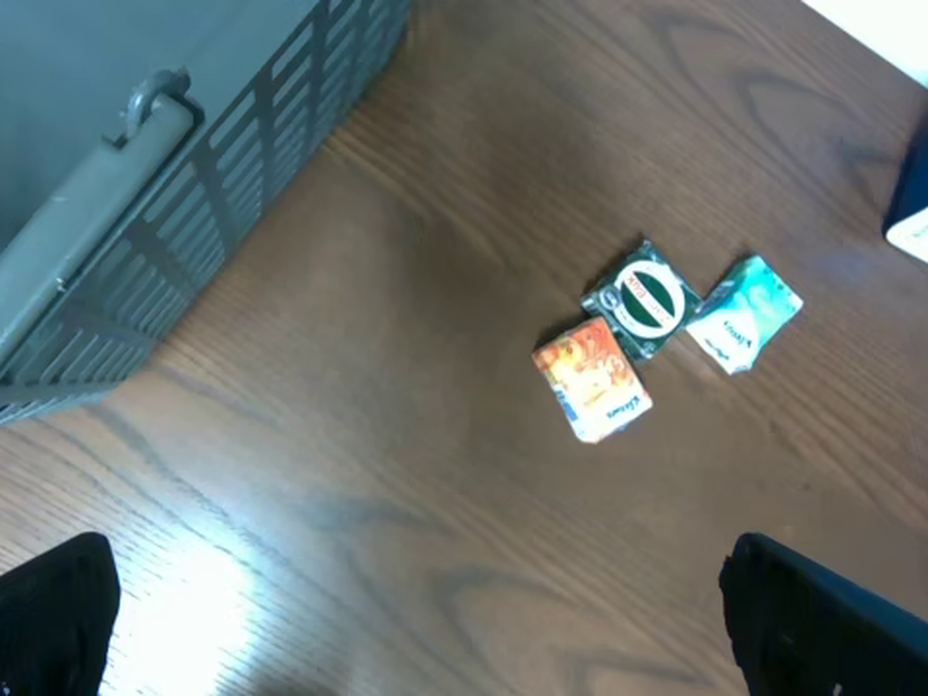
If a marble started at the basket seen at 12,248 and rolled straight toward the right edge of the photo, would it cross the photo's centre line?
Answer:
yes
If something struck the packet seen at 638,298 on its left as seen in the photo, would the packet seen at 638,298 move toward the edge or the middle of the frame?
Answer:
the edge
